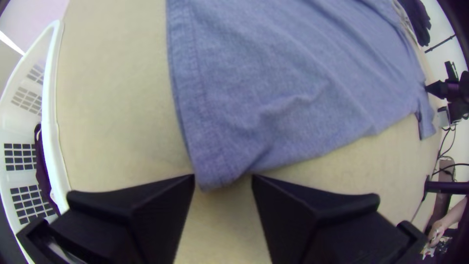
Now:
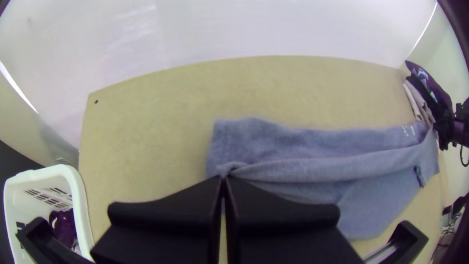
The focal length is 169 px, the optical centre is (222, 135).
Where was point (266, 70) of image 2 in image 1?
out of view
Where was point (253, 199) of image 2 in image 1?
on the gripper
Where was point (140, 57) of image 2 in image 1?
out of view
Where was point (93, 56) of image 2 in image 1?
out of view
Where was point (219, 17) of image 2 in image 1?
out of view
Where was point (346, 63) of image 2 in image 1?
out of view
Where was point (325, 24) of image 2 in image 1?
out of view
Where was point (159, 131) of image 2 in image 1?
out of view
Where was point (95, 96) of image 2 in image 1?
out of view
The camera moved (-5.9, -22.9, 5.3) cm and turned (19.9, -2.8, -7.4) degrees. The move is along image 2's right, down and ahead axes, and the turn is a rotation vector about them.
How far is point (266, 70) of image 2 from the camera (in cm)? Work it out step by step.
In image 1: out of view, so can't triangulate
Depth by eye ≈ 25.0 cm
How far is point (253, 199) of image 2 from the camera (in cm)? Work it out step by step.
In image 1: it moves with the camera, so can't triangulate
Depth by eye ≈ 6.0 cm
